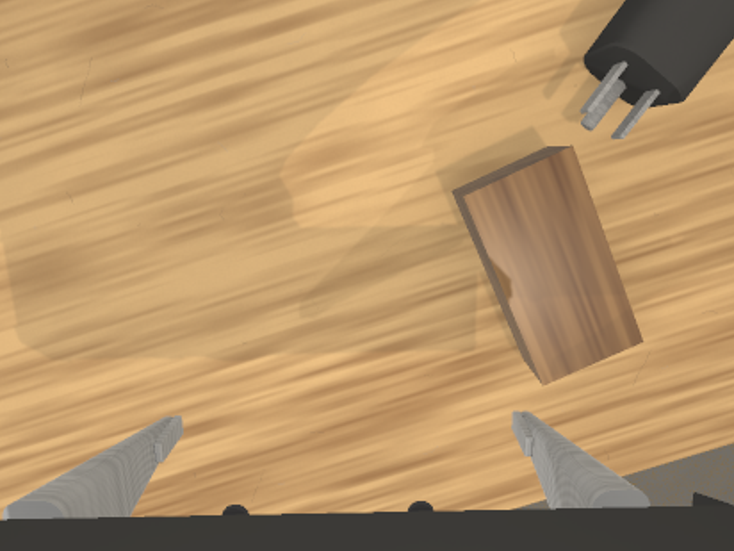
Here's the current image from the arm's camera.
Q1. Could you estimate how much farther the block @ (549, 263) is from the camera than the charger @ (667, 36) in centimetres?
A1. 2.5cm

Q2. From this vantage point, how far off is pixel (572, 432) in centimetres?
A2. 20.2cm

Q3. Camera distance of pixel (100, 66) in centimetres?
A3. 17.3cm

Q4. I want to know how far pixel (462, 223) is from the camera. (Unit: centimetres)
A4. 18.4cm

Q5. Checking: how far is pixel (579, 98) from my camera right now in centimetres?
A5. 17.4cm

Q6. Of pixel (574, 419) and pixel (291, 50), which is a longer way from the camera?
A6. pixel (574, 419)

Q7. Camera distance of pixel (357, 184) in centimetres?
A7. 18.1cm

